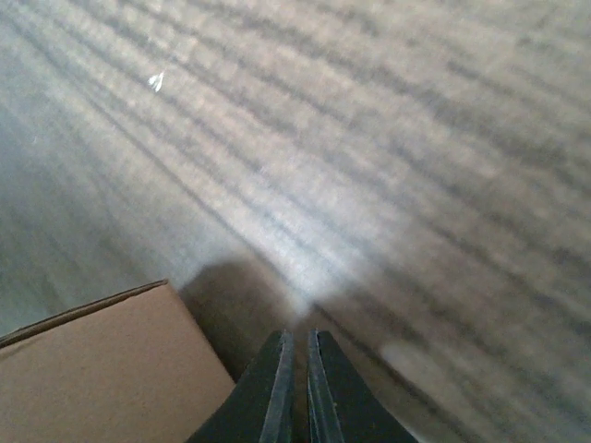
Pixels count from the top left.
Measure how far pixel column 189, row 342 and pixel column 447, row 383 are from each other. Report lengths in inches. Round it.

Roughly 3 in.

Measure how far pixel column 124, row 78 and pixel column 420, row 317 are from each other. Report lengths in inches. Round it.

Roughly 5 in.

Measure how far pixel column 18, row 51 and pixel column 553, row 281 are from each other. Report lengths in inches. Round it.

Roughly 8 in.

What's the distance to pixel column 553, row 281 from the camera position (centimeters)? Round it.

Around 7 cm.

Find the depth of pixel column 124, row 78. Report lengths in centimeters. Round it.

12 cm, roughly.

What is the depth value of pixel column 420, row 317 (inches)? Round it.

It's roughly 3 in from the lens.

